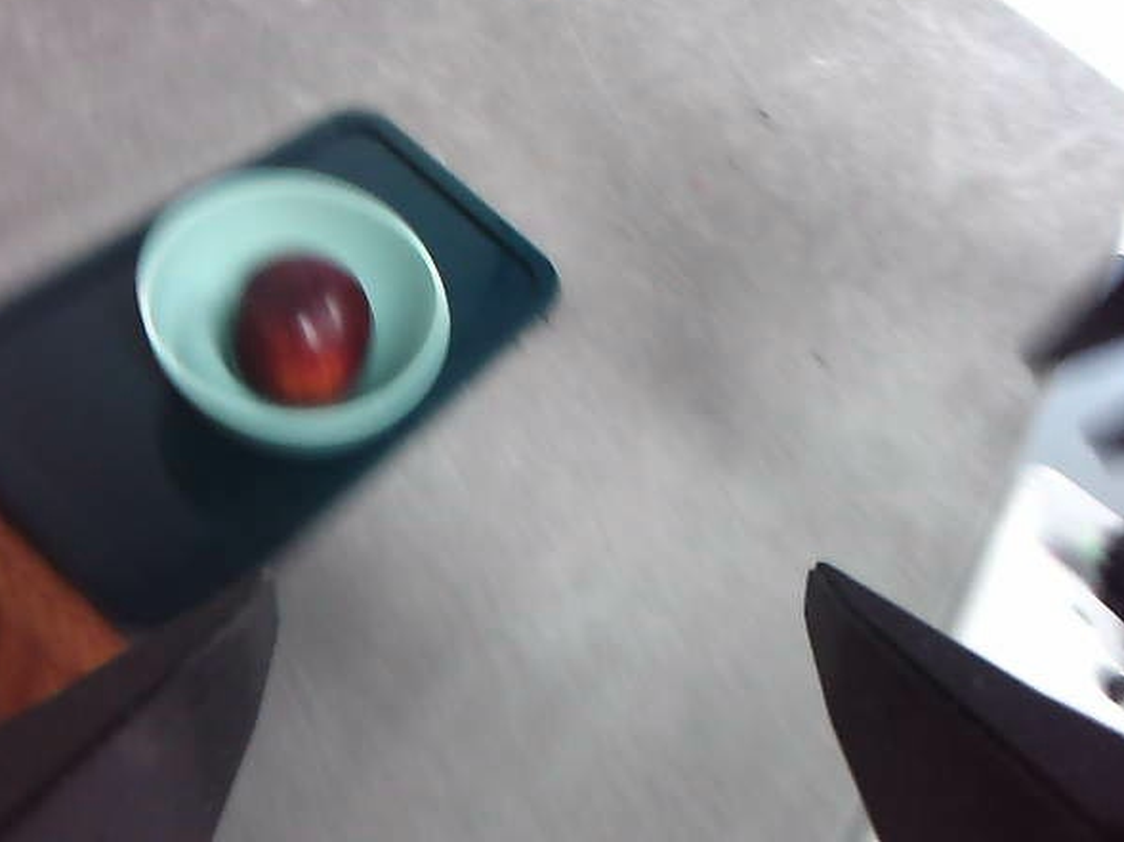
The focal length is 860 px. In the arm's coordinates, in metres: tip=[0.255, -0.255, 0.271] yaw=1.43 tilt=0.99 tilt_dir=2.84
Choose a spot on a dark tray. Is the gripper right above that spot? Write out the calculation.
Dark tray: at (48, 401)
Where the gripper would land: (389, 840)
Error right in the picture ≈ -0.159 m
Error up in the picture ≈ 0.156 m
Picture right, in the arm's axes = (cos(yaw), sin(yaw)) = (cos(1.43), sin(1.43)) = (0.140, 0.990)
Picture up, in the arm's axes = (-sin(yaw), cos(yaw)) = (-0.990, 0.140)
Move = error right × picture right + error up × picture up = -0.159 × (0.140, 0.990) + 0.156 × (-0.990, 0.140) = (-0.177, -0.136) m
Goal = tip + move = (0.255, -0.255) + (-0.177, -0.136) = (0.078, -0.391) m
Length of the move = √((-0.177)² + (-0.136)²) = 0.223 m
Lined up (within 0.02 m)? 0.223 ≥ 0.02, so no
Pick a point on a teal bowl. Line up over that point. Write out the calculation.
Teal bowl: at (245, 220)
Where the gripper would land: (389, 840)
Error right in the picture ≈ -0.094 m
Error up in the picture ≈ 0.239 m
Picture right, in the arm's axes = (cos(yaw), sin(yaw)) = (cos(1.43), sin(1.43)) = (0.140, 0.990)
Picture up, in the arm's axes = (-sin(yaw), cos(yaw)) = (-0.990, 0.140)
Move = error right × picture right + error up × picture up = -0.094 × (0.140, 0.990) + 0.239 × (-0.990, 0.140) = (-0.250, -0.060) m
Goal = tip + move = (0.255, -0.255) + (-0.250, -0.060) = (0.005, -0.315) m
Length of the move = √((-0.250)² + (-0.060)²) = 0.257 m
Lined up before moving (within 0.02 m)? 0.257 ≥ 0.02, so no
